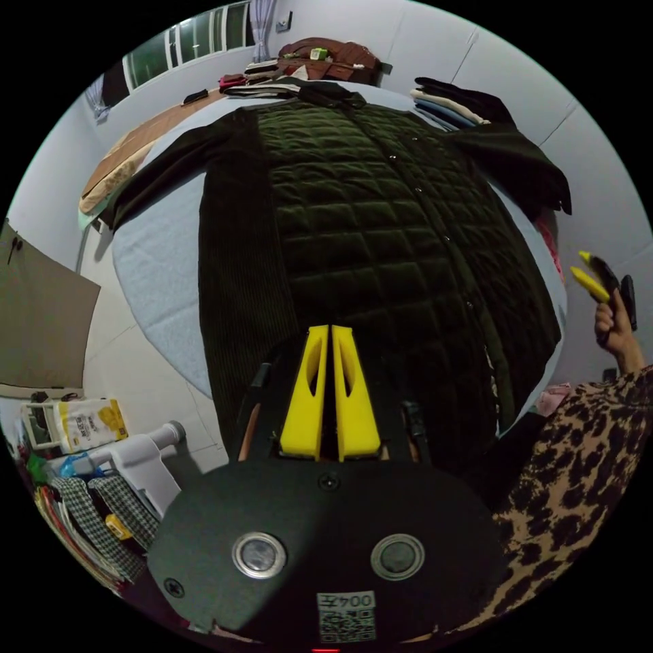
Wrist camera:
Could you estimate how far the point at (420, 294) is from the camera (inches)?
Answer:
Approximately 7.2 inches
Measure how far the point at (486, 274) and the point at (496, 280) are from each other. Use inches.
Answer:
Approximately 0.9 inches
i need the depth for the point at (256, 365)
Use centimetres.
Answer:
Approximately 15.0 centimetres
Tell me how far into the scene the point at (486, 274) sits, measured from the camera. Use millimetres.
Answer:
Approximately 204 millimetres
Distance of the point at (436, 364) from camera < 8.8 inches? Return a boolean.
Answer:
True
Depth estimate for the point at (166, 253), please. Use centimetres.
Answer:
Approximately 16.9 centimetres
